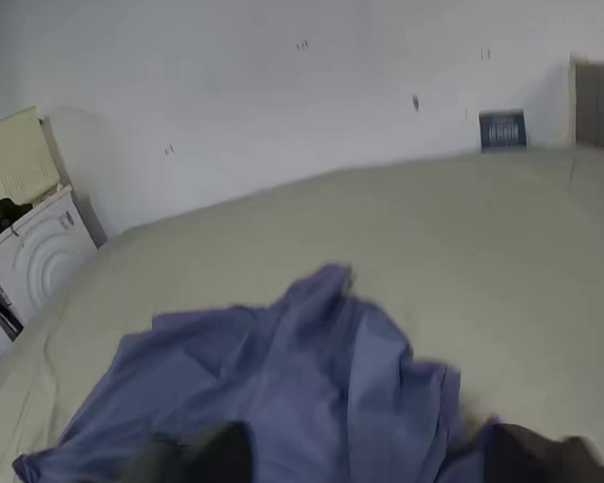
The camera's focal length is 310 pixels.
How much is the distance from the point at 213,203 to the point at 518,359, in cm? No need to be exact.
Approx. 126 cm

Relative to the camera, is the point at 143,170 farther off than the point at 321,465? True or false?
True

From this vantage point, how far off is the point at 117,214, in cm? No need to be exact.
Approx. 144 cm

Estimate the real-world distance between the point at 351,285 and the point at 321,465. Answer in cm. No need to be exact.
Approx. 28 cm

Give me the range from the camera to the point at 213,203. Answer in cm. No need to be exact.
Approx. 131 cm

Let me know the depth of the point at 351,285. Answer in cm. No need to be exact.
Approx. 43 cm

